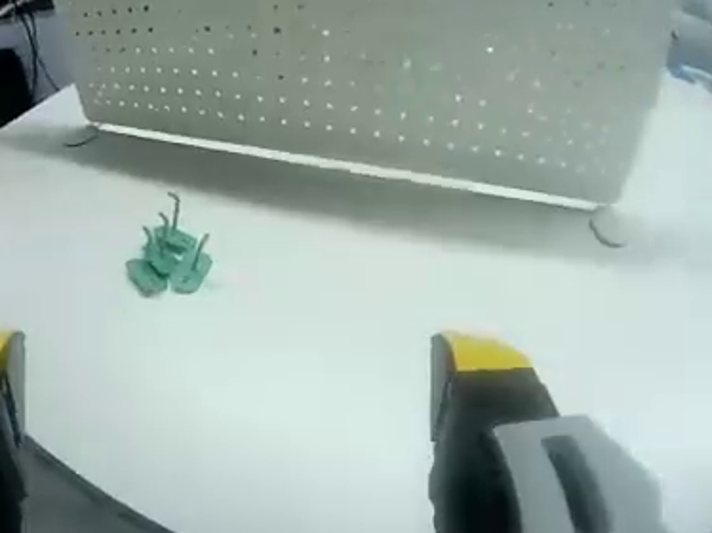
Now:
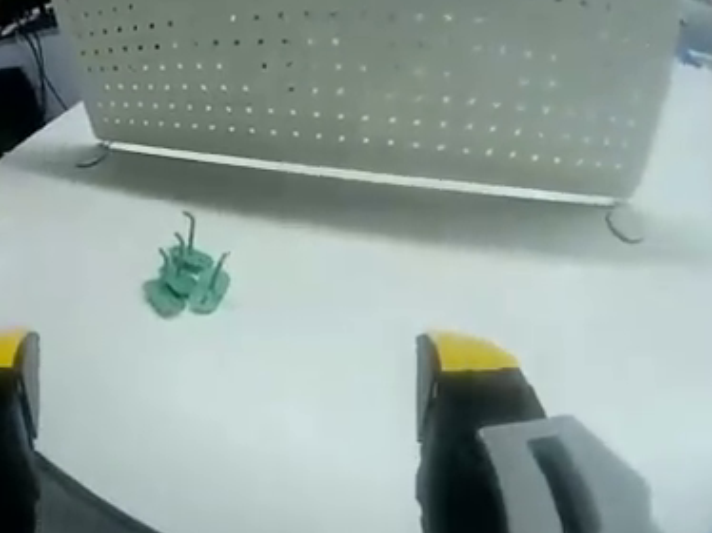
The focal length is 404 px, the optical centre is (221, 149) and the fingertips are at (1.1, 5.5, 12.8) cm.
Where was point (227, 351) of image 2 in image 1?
[207, 331]
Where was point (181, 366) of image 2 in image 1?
[162, 345]
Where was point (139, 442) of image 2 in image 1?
[120, 419]
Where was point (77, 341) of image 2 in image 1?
[60, 318]
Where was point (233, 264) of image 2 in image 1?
[214, 245]
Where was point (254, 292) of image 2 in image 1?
[237, 274]
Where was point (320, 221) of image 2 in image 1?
[307, 210]
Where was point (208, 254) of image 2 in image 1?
[191, 235]
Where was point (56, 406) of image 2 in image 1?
[39, 382]
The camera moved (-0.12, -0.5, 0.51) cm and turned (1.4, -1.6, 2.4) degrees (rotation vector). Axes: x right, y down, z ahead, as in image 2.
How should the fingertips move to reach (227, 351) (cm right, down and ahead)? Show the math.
Same point in image 1: (207, 331)
Lens distortion: too large to triangulate
Depth ≈ 27.5 cm
Right of the camera ≈ 0.5 cm
Down from the camera ≈ 15.1 cm
Offset = (right, down, depth) - fingertips = (0.5, 15.1, 27.5) - (1.1, 5.5, 12.8) = (-0.6, 9.6, 14.7) cm
Between the fingers? no
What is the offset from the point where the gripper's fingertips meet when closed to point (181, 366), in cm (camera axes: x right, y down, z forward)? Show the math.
Same point in image 1: (162, 345)
Lens distortion: too large to triangulate
Depth ≈ 26.8 cm
Right of the camera ≈ -2.9 cm
Down from the camera ≈ 16.1 cm
Offset = (right, down, depth) - fingertips = (-2.9, 16.1, 26.8) - (1.1, 5.5, 12.8) = (-4.0, 10.6, 14.0) cm
Between the fingers? no
